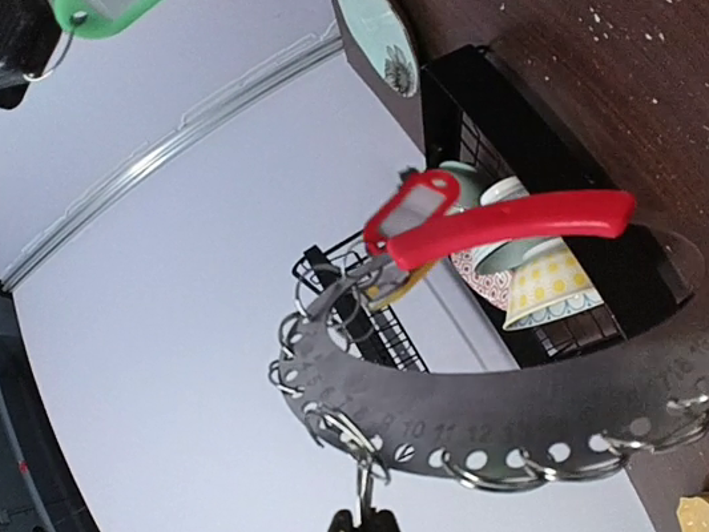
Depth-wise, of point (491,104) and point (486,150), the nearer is point (491,104).
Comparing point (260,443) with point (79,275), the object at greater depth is point (79,275).
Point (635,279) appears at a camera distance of eleven inches.
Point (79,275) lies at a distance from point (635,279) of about thirty-eight inches.
